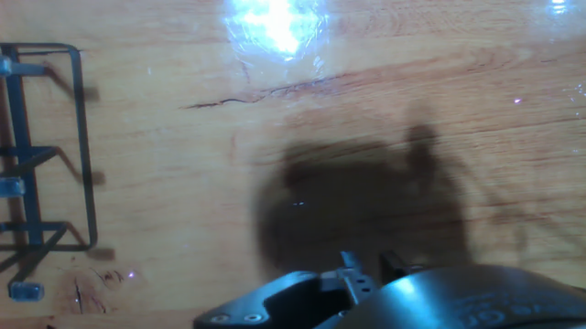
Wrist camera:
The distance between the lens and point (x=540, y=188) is 43.2 cm.
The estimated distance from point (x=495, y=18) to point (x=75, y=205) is 45.1 cm.
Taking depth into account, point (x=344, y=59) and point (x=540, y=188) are 24.5 cm apart.
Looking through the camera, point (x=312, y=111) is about 40.8 cm away.
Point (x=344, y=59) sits 39.8 cm from the camera.
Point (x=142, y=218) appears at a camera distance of 42.7 cm.
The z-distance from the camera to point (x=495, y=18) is 39.4 cm.
